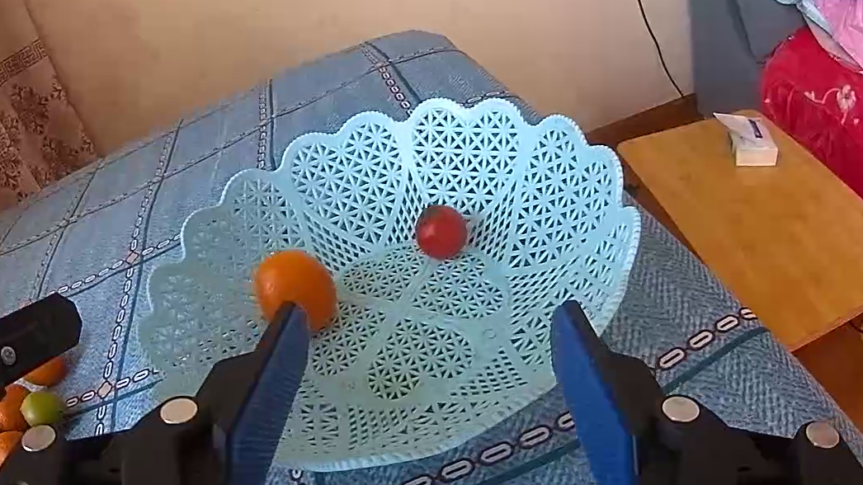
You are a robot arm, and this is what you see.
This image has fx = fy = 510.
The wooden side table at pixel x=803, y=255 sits 0.667 metres from the camera.
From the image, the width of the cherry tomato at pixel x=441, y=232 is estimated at 0.028 metres.
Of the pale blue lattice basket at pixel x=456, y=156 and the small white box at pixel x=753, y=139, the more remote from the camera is the small white box.
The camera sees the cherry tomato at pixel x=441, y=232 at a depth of 0.255 metres.
